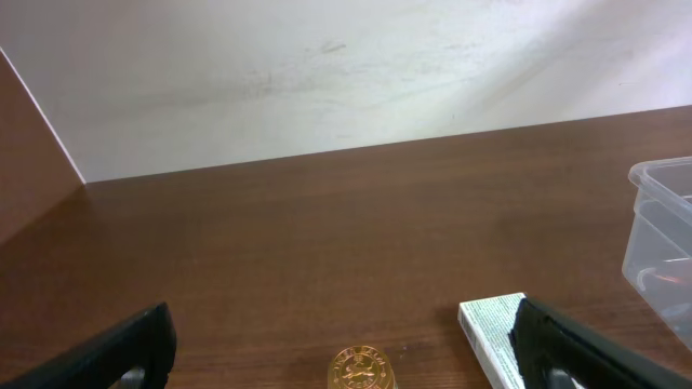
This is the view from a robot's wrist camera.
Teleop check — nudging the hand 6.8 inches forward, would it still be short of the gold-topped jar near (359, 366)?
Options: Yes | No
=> No
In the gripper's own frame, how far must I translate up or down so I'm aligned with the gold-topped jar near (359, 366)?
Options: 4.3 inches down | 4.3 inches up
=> 4.3 inches down
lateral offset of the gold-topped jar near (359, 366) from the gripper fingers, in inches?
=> 0.3 inches right
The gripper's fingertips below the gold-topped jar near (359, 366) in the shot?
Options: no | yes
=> no
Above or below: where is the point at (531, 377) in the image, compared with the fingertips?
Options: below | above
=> below
